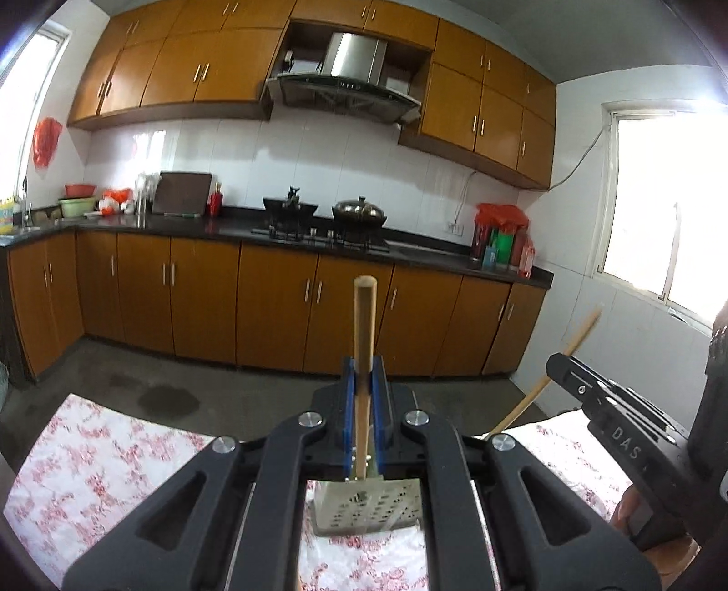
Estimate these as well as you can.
Determine whether the wooden stick at column 364, row 318 is located at a distance greater than 0.19 metres from the camera. Yes or no?
no
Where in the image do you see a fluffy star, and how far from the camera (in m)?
I can't find the fluffy star in this picture.
Need the closer of the white perforated holder and the surface at column 301, row 389 to the camera.
the white perforated holder
